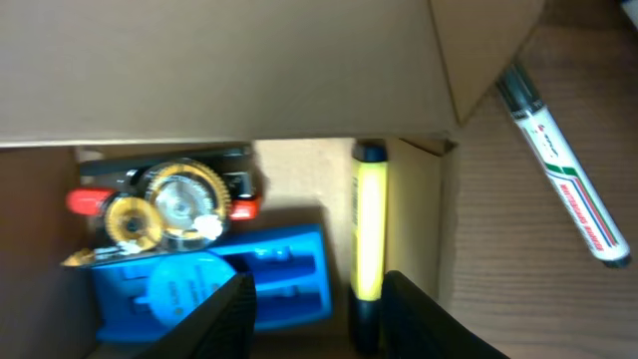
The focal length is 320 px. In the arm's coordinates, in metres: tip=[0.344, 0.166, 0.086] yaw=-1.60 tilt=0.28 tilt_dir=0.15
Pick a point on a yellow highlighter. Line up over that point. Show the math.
Yellow highlighter: pixel (369, 154)
Where the gripper would land: (325, 212)
Gap right in the picture ≈ 0.022 m
Gap up in the picture ≈ 0.036 m
Picture right, in the arm's axes = (cos(yaw), sin(yaw)) = (cos(-1.60), sin(-1.60)) = (-0.029, -1.000)
Picture up, in the arm's axes = (-sin(yaw), cos(yaw)) = (1.000, -0.029)
Move = gap right × picture right + gap up × picture up = 0.022 × (-0.029, -1.000) + 0.036 × (1.000, -0.029) = (0.035, -0.023) m
Target = tip + move = (0.344, 0.166) + (0.035, -0.023) = (0.379, 0.143) m
Length of the move = √(0.035² + (-0.023)²) = 0.042 m
Lined up before moving (within 0.02 m)? 0.042 ≥ 0.02, so no
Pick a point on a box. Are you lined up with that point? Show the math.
Box: pixel (317, 80)
Where the gripper would land: (325, 212)
Gap right in the picture ≈ -0.001 m
Gap up in the picture ≈ 0.062 m
Picture right, in the arm's axes = (cos(yaw), sin(yaw)) = (cos(-1.60), sin(-1.60)) = (-0.029, -1.000)
Picture up, in the arm's axes = (-sin(yaw), cos(yaw)) = (1.000, -0.029)
Move = gap right × picture right + gap up × picture up = -0.001 × (-0.029, -1.000) + 0.062 × (1.000, -0.029) = (0.062, -0.001) m
Target = tip + move = (0.344, 0.166) + (0.062, -0.001) = (0.406, 0.165) m
Length of the move = √(0.062² + (-0.001)²) = 0.062 m
Lined up (within 0.02 m)? 0.062 ≥ 0.02, so no
